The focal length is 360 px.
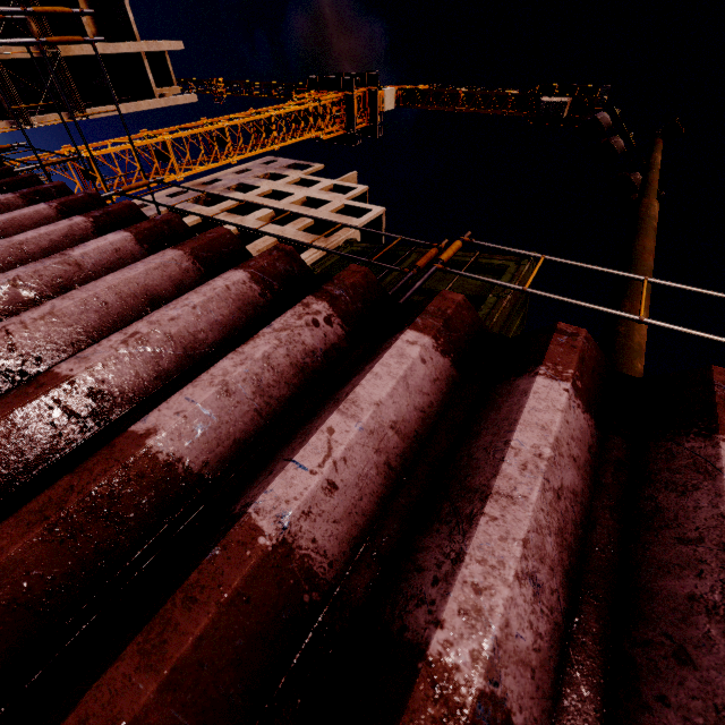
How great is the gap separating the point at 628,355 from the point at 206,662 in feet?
10.8

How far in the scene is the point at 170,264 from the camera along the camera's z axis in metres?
1.96

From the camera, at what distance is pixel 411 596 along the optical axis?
82cm

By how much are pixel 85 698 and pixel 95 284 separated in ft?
5.51

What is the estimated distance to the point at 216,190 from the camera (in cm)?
3291

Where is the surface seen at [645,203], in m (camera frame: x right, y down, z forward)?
(4.15, -2.34, 5.32)

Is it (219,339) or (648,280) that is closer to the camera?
(219,339)

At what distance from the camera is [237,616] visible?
0.77 metres

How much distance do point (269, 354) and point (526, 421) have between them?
0.92 m

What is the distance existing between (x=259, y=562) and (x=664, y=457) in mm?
1186

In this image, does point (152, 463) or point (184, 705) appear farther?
point (152, 463)

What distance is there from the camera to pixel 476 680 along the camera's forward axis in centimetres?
66

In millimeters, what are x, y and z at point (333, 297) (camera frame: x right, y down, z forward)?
(-131, -295, 1640)

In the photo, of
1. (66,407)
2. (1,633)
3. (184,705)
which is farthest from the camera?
(66,407)

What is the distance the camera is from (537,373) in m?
1.25

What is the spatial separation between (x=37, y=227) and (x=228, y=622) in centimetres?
307

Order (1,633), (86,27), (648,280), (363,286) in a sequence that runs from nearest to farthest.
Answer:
(1,633), (363,286), (648,280), (86,27)

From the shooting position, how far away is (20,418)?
1180 mm

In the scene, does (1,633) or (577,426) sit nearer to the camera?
(1,633)

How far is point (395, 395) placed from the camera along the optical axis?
3.98 feet

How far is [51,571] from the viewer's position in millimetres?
873

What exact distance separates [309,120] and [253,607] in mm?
40605

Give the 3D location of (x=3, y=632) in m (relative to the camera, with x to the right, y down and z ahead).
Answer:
(-0.79, 0.60, 0.80)
